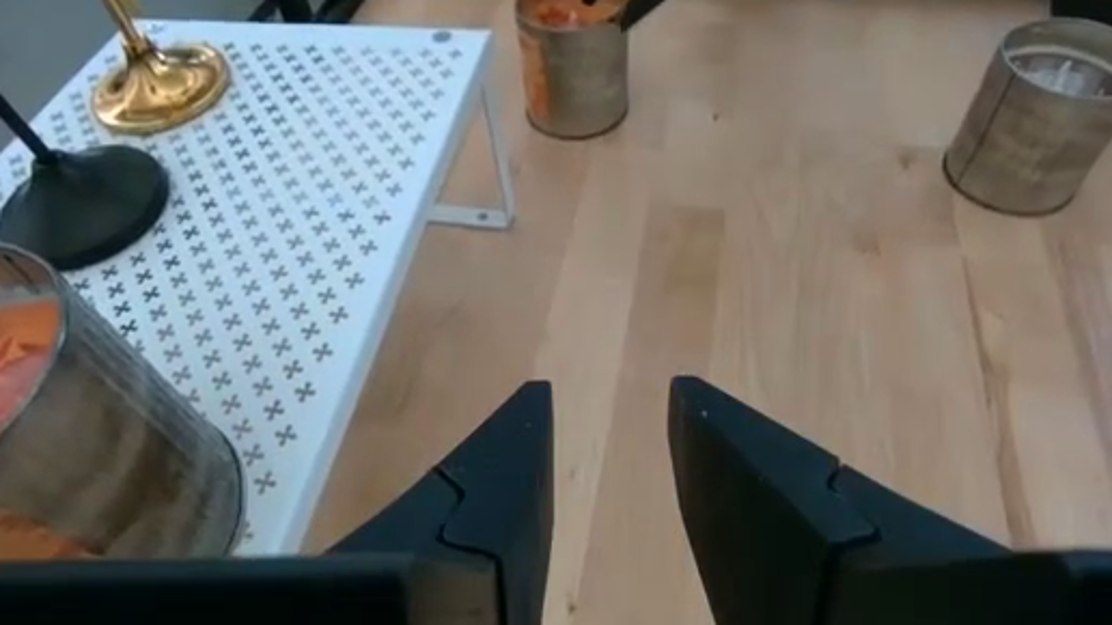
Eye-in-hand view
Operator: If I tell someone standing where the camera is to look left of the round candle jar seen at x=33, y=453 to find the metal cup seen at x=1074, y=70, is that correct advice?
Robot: No.
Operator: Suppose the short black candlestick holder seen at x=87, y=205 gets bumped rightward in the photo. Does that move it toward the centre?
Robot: Yes.
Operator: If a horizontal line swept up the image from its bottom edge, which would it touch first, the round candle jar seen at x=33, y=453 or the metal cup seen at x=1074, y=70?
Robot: The round candle jar.
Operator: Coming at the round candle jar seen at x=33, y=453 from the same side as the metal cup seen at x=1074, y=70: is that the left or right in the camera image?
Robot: Right.
